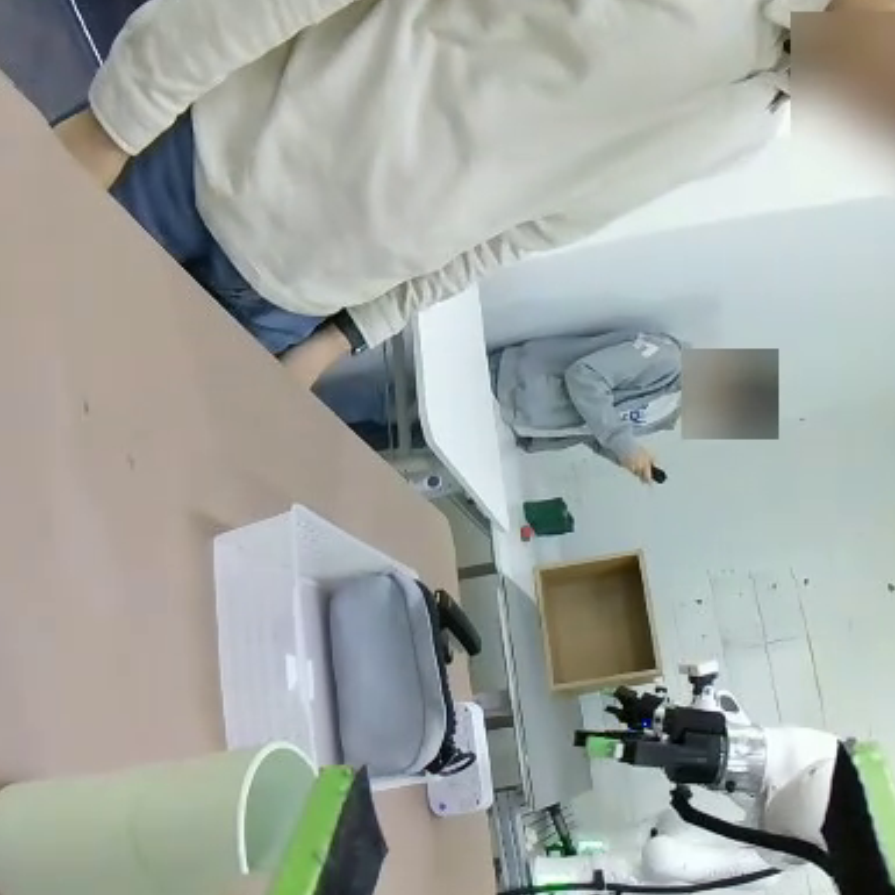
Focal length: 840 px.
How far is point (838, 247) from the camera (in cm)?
251.1
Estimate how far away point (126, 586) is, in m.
0.480
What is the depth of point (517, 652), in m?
2.057
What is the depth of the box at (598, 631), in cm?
240.8
